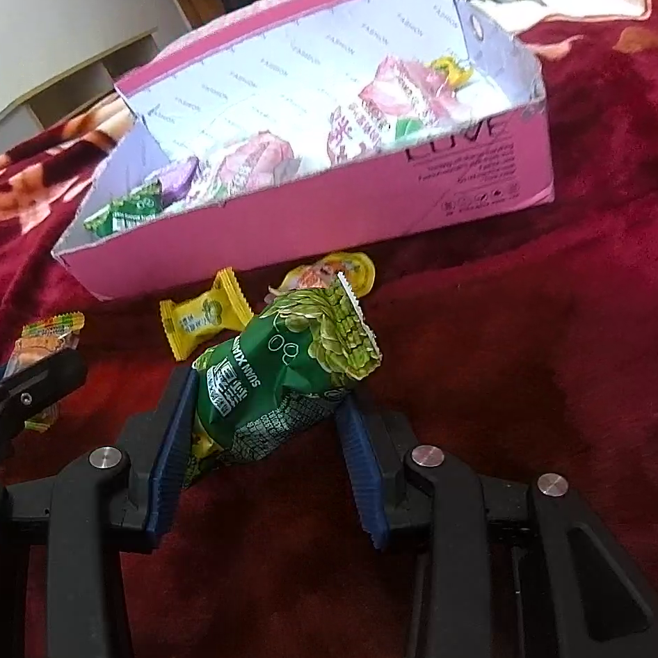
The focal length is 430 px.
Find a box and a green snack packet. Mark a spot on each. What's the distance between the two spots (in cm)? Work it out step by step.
Box: at (316, 41), depth ≈ 27.9 cm
Green snack packet: at (282, 377), depth ≈ 10.0 cm
Gap across the image ≈ 19.2 cm
Depth gap = 27.9 - 10.0 = 17.9 cm
Straight-line distance = √(gap across the image² + depth gap²) = √(19.2² + 17.9²) = 26.2 cm
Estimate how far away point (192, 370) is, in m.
0.113
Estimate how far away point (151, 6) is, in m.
2.751
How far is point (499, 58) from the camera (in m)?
0.208
